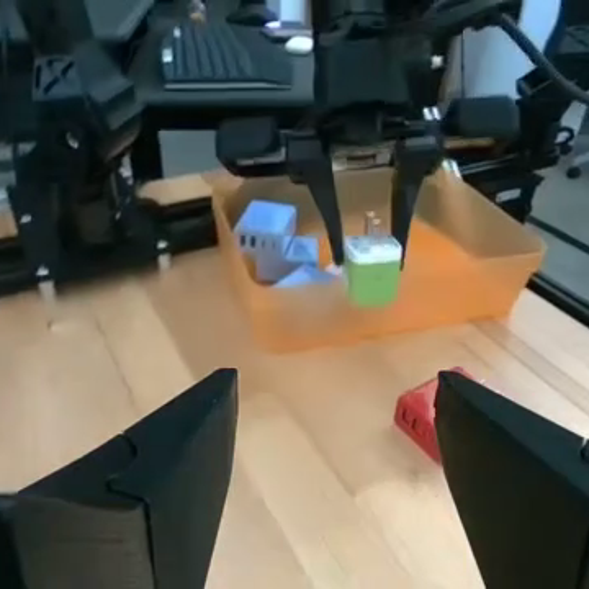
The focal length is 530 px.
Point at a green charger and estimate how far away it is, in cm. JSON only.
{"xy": [373, 269], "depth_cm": 34.5}
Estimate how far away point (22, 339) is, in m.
0.418
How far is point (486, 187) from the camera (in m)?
0.700
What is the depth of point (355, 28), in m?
0.316
